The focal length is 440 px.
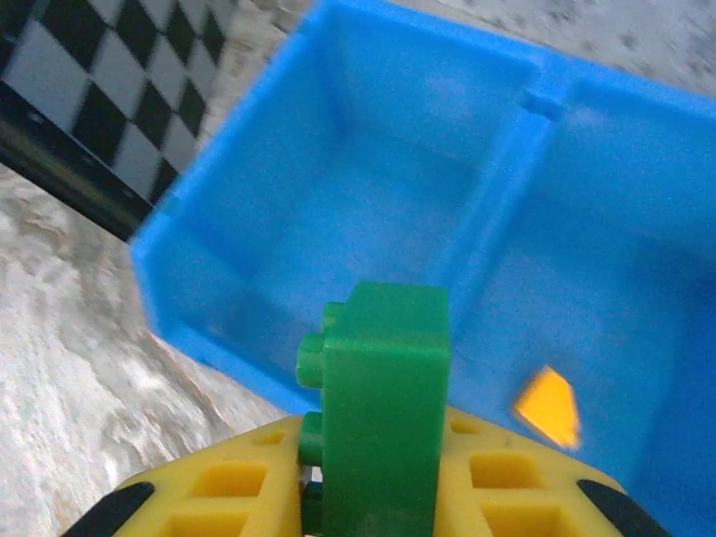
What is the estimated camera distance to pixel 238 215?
0.277 metres

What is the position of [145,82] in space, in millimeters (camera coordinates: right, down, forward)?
(-153, -134, 310)

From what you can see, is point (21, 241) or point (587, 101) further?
point (21, 241)

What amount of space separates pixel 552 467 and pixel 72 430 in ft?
1.151

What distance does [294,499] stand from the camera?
0.066 m

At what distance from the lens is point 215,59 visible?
1.326ft

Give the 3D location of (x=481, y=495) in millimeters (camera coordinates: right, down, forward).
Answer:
(17, 31, 60)

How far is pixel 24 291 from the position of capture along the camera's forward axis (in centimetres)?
35.6

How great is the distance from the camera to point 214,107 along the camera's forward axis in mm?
397

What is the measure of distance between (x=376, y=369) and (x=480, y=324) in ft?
0.809

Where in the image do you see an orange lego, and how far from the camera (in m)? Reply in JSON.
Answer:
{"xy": [548, 406], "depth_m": 0.245}

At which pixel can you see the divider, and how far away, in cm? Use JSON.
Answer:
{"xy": [503, 190], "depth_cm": 21.0}

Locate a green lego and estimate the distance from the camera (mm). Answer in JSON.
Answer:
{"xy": [386, 404], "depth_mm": 66}

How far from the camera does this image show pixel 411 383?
2.52 inches

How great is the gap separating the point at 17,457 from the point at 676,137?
1.531ft

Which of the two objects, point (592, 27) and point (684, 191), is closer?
point (684, 191)

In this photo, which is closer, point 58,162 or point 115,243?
point 58,162

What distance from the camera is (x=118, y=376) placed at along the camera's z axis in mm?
320

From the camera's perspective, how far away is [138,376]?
31.9 cm

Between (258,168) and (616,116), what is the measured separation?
0.209 metres
